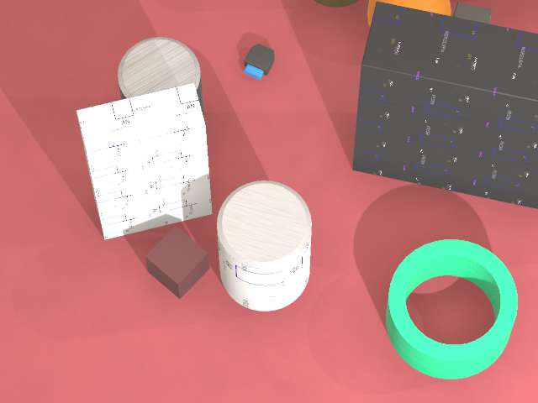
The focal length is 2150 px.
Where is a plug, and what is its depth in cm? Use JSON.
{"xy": [259, 61], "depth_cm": 183.3}
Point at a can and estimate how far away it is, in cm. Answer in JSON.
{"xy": [264, 245], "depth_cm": 166.5}
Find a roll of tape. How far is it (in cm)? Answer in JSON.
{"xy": [467, 268], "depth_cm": 174.7}
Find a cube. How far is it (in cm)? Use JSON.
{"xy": [177, 262], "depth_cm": 173.8}
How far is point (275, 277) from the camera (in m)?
1.683
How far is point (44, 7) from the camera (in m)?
1.865
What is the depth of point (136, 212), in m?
1.747
